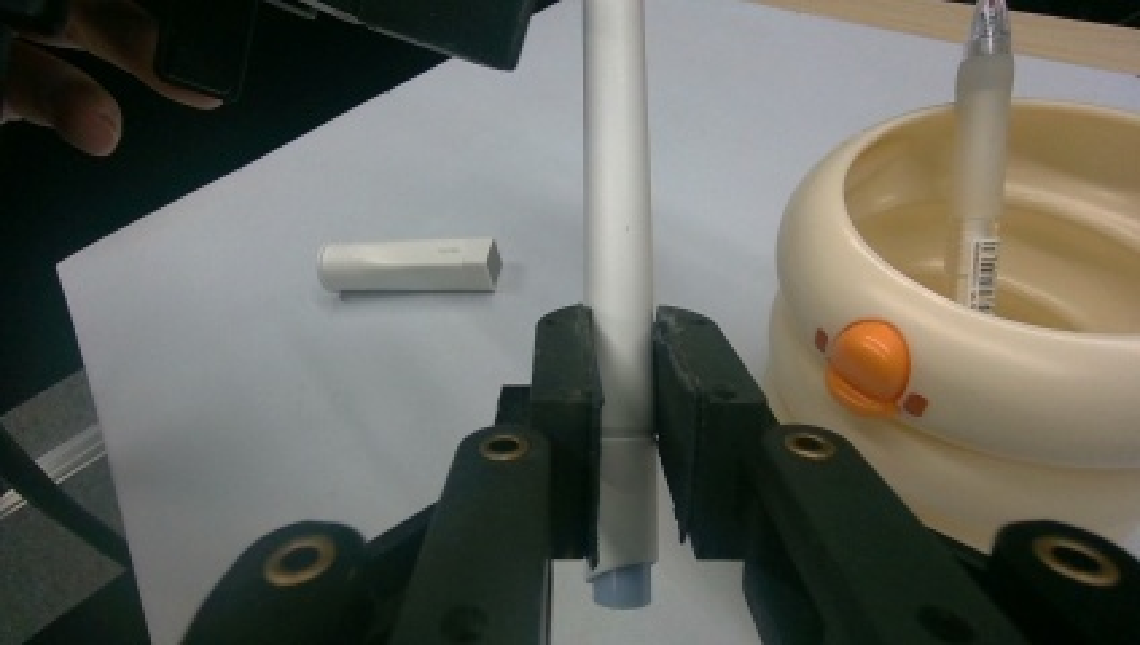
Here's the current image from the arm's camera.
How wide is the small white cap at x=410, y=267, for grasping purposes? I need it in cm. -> I'd say 2.5 cm.
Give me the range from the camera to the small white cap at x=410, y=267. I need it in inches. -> The camera is 10.9 in from the small white cap at x=410, y=267.
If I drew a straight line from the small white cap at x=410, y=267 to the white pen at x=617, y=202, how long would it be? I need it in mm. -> I'd say 201 mm.
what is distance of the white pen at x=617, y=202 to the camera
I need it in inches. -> That's 3.7 in.
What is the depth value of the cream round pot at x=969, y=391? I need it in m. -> That's 0.108 m.
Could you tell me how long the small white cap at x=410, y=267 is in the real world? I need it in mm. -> Somewhere around 91 mm.
